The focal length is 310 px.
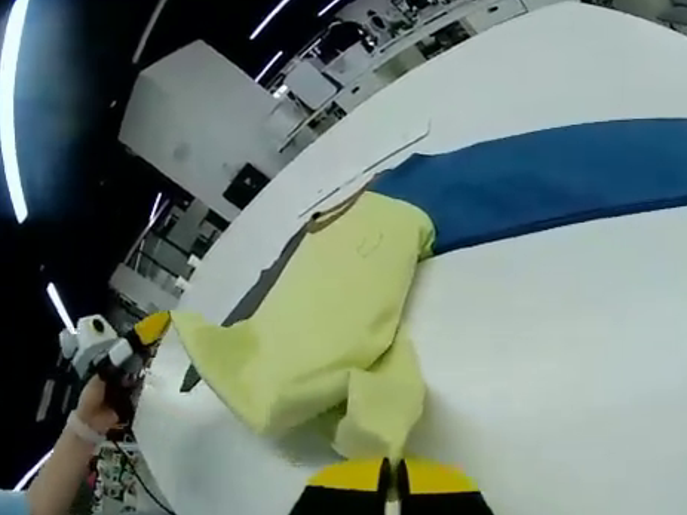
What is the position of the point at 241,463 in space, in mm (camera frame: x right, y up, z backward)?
(-115, -206, -260)

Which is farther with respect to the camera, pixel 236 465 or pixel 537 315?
pixel 236 465

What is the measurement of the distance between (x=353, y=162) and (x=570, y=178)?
425 millimetres

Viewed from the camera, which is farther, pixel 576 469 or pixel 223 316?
pixel 223 316

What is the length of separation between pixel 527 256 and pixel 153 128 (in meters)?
3.55

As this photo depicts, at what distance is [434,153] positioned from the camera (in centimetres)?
34.7

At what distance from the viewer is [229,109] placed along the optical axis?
108.08 inches

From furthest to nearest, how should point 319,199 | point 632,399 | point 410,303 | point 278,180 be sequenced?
point 278,180 > point 319,199 > point 410,303 > point 632,399

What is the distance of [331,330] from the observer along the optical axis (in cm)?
24.9

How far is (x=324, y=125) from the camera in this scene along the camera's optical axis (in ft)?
9.13

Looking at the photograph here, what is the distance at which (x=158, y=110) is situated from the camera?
2494 mm

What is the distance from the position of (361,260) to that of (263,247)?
0.42 metres

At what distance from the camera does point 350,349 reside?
0.21 meters

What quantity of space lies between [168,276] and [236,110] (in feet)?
12.39

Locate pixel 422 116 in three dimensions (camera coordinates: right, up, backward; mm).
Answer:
(119, 234, -463)

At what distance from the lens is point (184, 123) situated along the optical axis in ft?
8.55

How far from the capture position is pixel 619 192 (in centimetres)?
13.5

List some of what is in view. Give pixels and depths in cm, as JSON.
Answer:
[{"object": "garment", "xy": [342, 316], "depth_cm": 25.7}]
